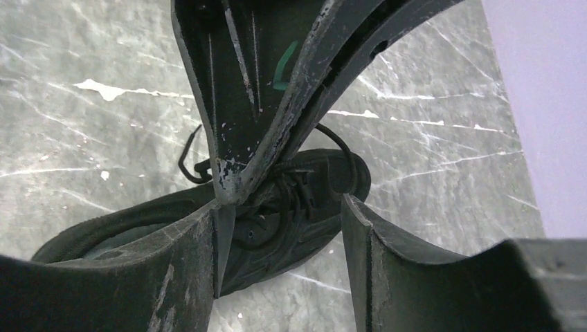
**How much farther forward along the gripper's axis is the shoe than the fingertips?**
35 mm

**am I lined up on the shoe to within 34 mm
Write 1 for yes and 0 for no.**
0

